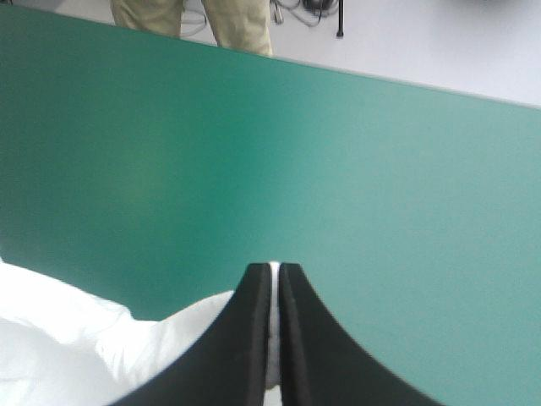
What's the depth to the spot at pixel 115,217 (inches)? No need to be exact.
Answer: 19 inches
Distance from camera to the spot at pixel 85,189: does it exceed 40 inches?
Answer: nope
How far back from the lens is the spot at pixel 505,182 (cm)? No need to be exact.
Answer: 48 centimeters
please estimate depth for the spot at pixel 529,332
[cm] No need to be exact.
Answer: 39 centimeters
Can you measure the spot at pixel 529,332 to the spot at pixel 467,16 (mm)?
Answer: 1747 millimeters
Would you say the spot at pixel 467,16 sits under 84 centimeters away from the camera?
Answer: nope
